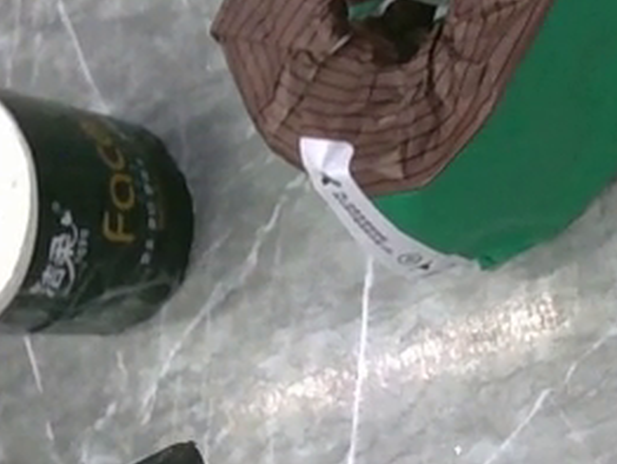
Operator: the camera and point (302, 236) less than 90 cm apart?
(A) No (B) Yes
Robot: B
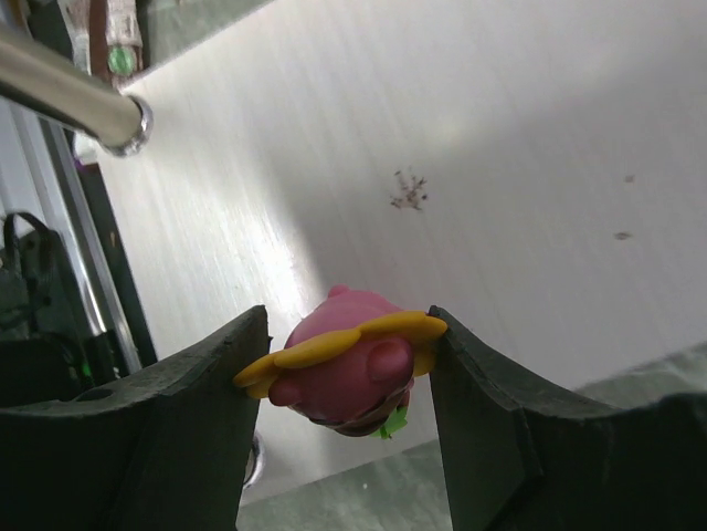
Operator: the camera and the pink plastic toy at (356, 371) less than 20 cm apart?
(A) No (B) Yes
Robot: B
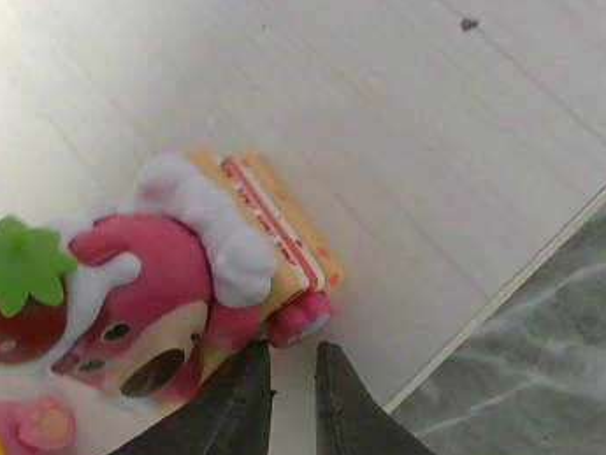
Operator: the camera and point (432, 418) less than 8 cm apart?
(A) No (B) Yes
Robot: A
